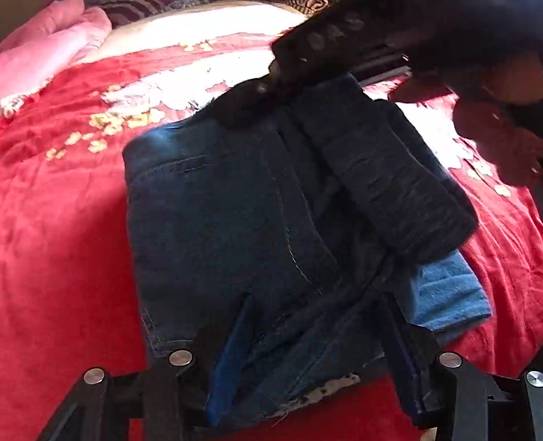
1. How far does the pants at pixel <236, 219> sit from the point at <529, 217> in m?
0.254
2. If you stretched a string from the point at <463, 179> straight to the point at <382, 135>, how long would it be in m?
0.167
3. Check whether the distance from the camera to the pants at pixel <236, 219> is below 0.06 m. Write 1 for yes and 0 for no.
0
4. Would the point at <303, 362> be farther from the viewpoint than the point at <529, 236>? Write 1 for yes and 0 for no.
0
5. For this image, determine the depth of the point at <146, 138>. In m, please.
0.170
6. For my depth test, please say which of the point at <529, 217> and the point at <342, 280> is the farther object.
point at <529, 217>
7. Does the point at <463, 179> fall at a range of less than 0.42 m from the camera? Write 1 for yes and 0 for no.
1
